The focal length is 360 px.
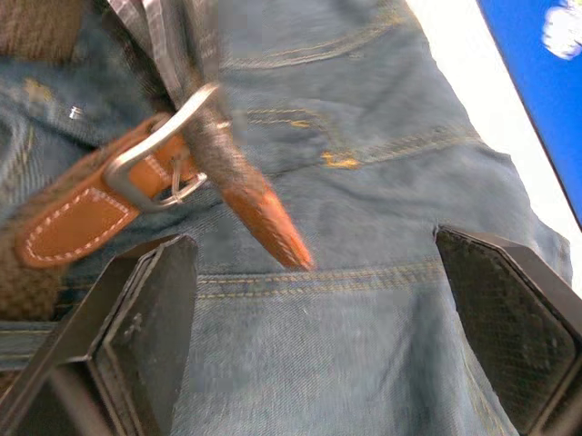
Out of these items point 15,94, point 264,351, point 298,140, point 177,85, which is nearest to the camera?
point 177,85

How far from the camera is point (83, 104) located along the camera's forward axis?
13.5cm

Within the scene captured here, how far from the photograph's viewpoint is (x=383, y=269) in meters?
0.189

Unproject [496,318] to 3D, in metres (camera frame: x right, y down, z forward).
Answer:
(0.043, 0.022, 0.074)

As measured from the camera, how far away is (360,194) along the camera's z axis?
196 millimetres

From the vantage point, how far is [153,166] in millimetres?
99

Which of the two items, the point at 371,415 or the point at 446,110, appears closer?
the point at 371,415

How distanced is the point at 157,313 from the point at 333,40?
0.684 feet

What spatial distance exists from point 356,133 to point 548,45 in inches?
12.45

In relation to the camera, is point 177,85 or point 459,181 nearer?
point 177,85

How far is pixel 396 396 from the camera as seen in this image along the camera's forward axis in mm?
171

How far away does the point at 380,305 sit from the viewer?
184 millimetres

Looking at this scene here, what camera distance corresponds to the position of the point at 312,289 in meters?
0.173

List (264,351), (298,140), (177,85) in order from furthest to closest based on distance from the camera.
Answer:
1. (298,140)
2. (264,351)
3. (177,85)

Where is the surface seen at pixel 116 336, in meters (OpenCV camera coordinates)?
(-0.028, 0.020, 0.057)

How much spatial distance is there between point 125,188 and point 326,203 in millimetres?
111

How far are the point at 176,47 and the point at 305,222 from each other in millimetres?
109

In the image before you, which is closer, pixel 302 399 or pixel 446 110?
pixel 302 399

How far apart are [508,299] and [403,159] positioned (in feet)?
0.479

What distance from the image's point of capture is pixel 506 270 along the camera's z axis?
7.0 centimetres

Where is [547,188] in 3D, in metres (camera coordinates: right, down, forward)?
(0.257, -0.027, 0.355)

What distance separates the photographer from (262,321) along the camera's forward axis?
0.157 m
